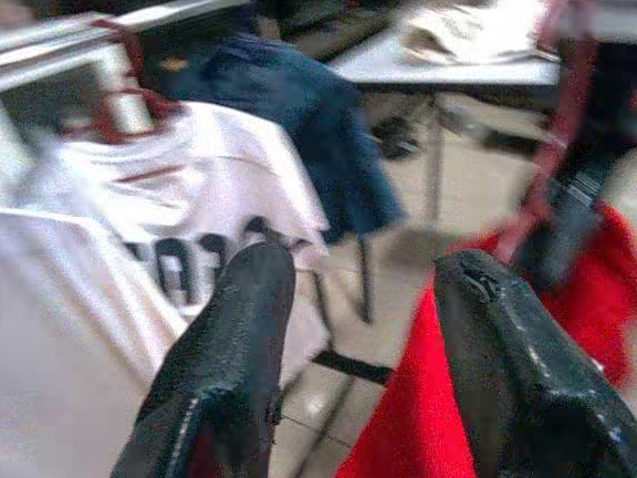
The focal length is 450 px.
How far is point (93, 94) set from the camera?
0.530 meters

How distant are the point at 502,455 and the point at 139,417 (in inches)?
2.03

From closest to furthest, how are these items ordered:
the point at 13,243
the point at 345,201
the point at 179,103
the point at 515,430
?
the point at 515,430 → the point at 13,243 → the point at 179,103 → the point at 345,201

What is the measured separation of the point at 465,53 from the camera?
0.842 meters

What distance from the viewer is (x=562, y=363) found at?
0.061 m

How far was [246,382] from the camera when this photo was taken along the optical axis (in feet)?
0.203

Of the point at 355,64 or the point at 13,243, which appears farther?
the point at 355,64

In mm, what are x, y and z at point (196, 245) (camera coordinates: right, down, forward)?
(-168, 8, 623)

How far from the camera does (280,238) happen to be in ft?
2.133

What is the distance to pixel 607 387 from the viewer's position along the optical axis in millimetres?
60

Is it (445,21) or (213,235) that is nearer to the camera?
(213,235)

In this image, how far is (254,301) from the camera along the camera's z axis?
74mm

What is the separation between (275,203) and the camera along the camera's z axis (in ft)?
2.069

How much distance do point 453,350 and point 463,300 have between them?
0.43 inches

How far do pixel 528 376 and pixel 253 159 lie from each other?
0.566 m

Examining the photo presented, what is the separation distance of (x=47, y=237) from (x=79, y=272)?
4.1cm

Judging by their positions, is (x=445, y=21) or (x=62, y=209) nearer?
(x=62, y=209)

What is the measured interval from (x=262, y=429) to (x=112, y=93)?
550 mm

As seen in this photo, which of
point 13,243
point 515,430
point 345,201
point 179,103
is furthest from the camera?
point 345,201

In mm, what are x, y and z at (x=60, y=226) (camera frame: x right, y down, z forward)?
(-216, -11, 378)

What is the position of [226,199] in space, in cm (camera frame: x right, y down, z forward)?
(-12.6, -5.3, 61.3)

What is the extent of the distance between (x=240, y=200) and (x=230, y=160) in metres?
0.058

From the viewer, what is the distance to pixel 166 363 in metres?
0.066
